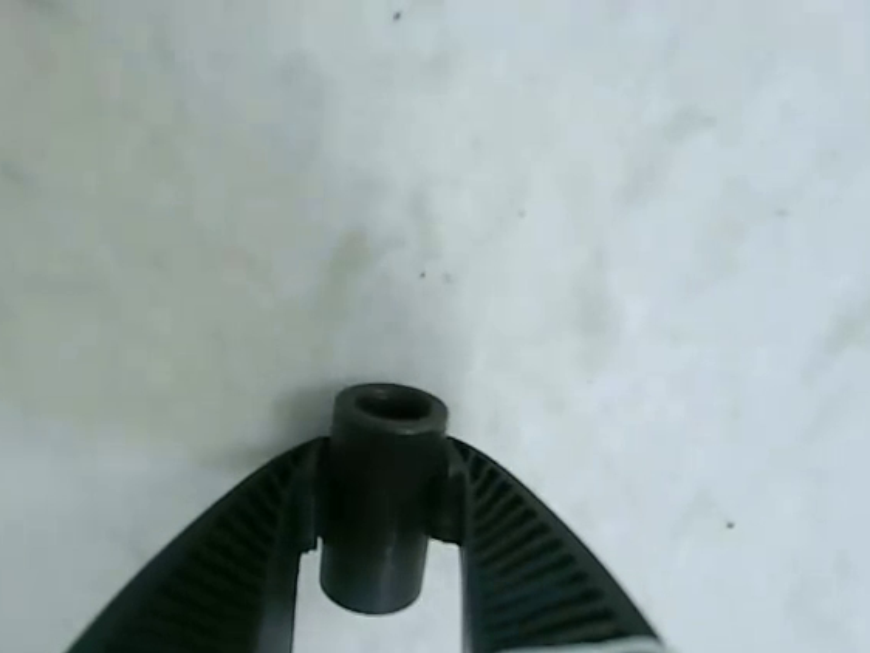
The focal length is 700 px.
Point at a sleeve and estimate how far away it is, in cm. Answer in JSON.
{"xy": [387, 497], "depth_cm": 12.2}
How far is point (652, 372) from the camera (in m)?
0.14
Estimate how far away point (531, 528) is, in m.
0.11
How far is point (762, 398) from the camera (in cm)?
14.8
